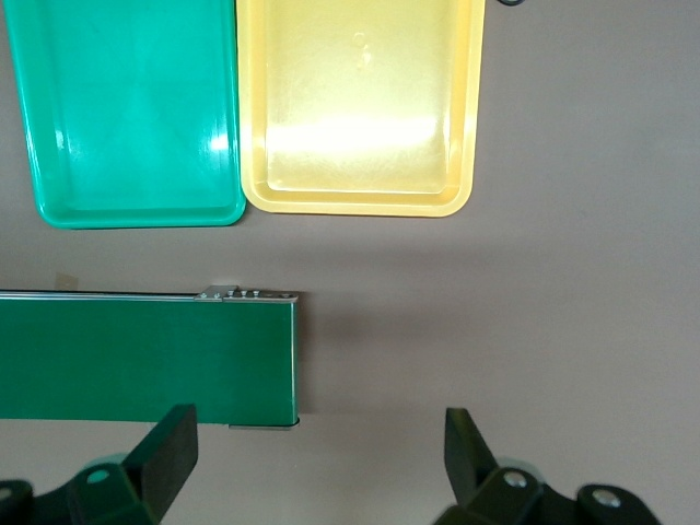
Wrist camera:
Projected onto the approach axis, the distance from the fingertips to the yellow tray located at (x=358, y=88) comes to 14 inches.
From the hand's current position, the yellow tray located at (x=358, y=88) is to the right.
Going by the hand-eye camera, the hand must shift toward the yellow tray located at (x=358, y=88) up.
